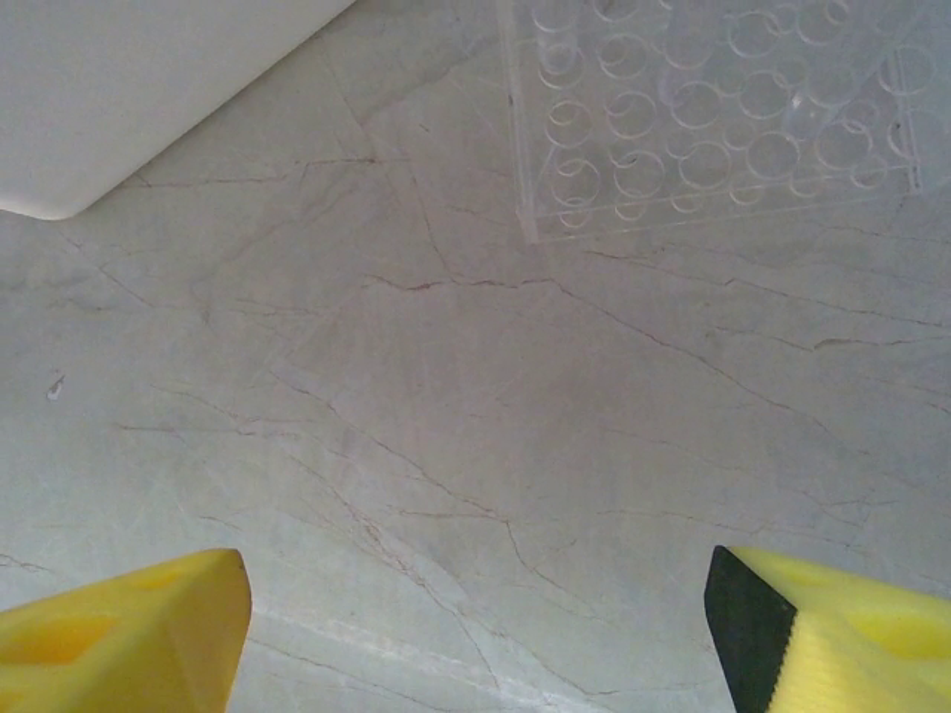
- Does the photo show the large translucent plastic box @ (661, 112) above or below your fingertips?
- above
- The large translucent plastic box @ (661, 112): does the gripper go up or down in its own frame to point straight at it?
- up
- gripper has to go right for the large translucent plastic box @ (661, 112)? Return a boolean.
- true
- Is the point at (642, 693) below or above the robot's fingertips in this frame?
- below
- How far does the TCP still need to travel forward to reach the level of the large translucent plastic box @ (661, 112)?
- 6.1in
